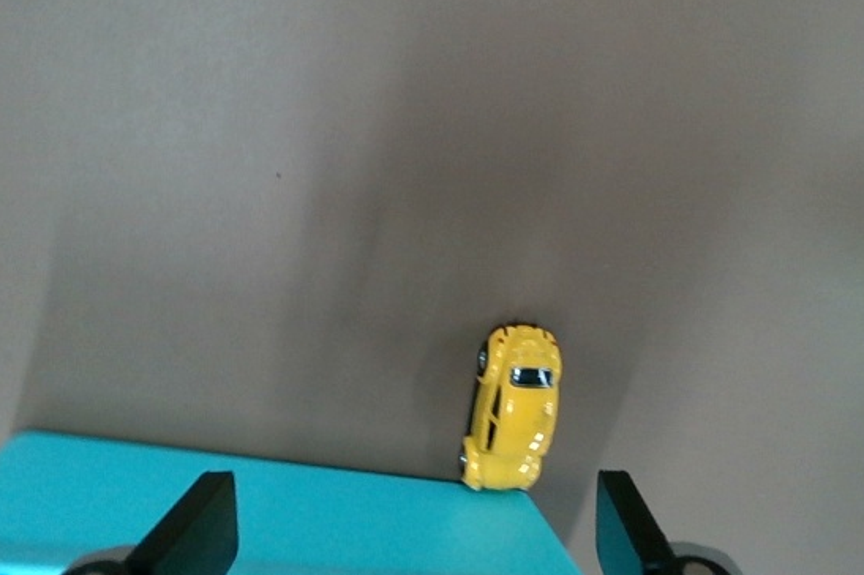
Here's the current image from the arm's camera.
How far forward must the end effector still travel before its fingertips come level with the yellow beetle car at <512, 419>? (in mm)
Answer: around 187mm
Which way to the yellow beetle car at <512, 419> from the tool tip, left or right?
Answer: right
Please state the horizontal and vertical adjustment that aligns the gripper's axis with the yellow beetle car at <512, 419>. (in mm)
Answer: right: 42mm and down: 51mm
